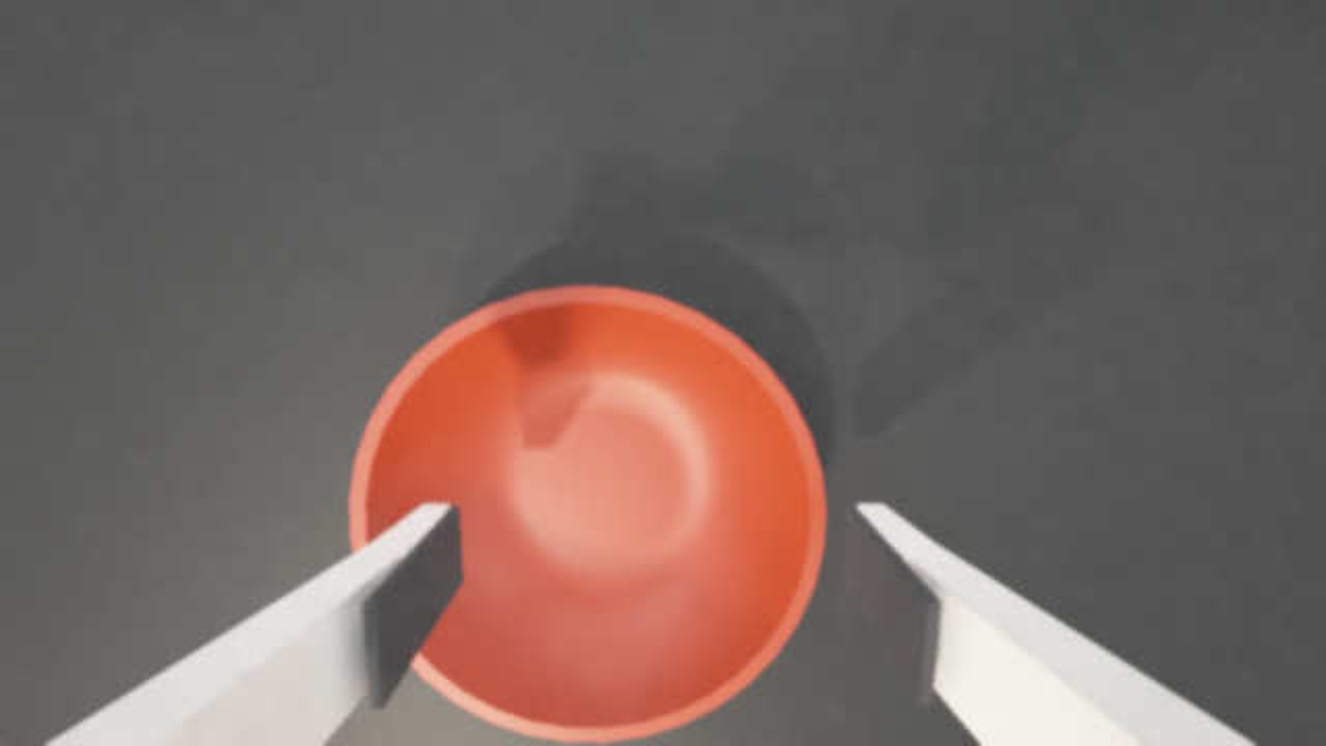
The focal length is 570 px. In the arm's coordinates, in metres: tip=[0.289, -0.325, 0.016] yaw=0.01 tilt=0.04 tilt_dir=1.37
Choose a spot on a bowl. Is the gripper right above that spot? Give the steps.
Bowl: at (599, 510)
Spot straight below the gripper: (653, 484)
Offset right in the image ≈ -0.014 m
Offset up in the image ≈ -0.007 m
Image right, in the arm's axes = (cos(yaw), sin(yaw)) = (cos(0.01), sin(0.01)) = (1.000, 0.010)
Image up, in the arm's axes = (-sin(yaw), cos(yaw)) = (-0.010, 1.000)
Move = offset right × image right + offset up × image up = -0.014 × (1.000, 0.010) + (-0.007) × (-0.010, 1.000) = (-0.014, -0.007) m
Target = tip + move = (0.289, -0.325) + (-0.014, -0.007) = (0.275, -0.332) m
Distance to move = √((-0.014)² + (-0.007)²) = 0.016 m
Lined up (within 0.02 m)? 0.016 < 0.02, so yes
